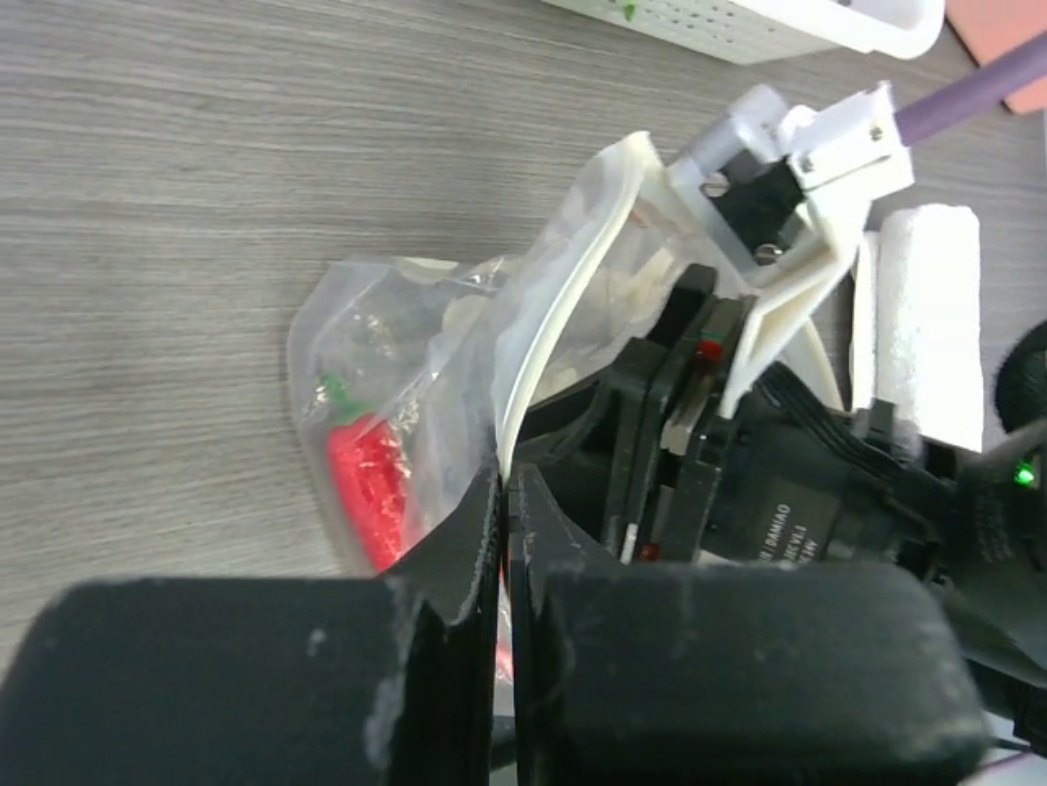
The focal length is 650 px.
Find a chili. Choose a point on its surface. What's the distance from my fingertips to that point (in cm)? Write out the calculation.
Where the fingertips would meet: at (510, 475), depth ~ 14.9 cm
Chili: at (368, 490), depth ~ 27.9 cm
Ahead = object depth - fingertip depth = 27.9 - 14.9 = 13.0 cm
Right of the fingertips ~ -6.4 cm
Down from the fingertips ~ 2.2 cm
Distance = sqrt(ahead**2 + right**2 + down**2) = sqrt(13.0**2 + (-6.4)**2 + 2.2**2) = 14.7 cm
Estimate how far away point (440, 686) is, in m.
0.049
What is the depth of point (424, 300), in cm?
29.8
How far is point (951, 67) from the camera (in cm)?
53.8
